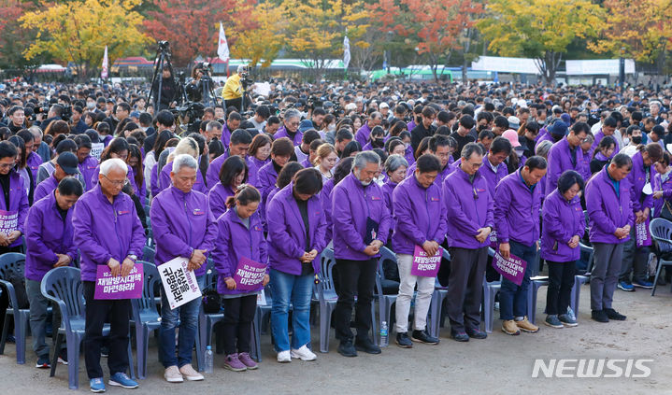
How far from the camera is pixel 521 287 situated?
805 centimetres

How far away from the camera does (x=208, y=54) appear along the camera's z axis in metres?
44.1

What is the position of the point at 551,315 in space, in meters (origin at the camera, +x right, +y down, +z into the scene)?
(2.23, 1.22, 8.29)

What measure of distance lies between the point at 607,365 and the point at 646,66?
49.7 meters

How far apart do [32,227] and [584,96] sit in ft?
67.8

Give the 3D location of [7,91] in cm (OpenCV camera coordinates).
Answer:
(-1093, -352, 2672)

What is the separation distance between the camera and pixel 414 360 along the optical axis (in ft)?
23.3

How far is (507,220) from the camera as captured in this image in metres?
7.93

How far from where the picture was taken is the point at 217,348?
722cm

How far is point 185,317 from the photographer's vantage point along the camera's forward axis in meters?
6.44

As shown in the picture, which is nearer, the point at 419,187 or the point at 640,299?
the point at 419,187

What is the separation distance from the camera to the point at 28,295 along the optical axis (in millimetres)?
6547

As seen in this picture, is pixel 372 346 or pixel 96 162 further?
pixel 96 162

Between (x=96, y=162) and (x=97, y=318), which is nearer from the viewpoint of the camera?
(x=97, y=318)

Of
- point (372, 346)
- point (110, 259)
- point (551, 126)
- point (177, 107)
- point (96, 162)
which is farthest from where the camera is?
point (177, 107)

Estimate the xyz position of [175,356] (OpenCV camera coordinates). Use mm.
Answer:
(-1303, 1287, 6496)

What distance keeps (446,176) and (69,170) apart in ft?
12.6

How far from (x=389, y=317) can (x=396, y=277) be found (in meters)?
0.46

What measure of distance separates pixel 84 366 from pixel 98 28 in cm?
3734

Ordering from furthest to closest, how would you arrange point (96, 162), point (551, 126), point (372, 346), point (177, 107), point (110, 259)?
point (177, 107) > point (551, 126) > point (96, 162) > point (372, 346) > point (110, 259)

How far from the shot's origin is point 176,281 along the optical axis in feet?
20.5

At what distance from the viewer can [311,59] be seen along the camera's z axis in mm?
51812

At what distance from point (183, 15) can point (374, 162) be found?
37.5 metres
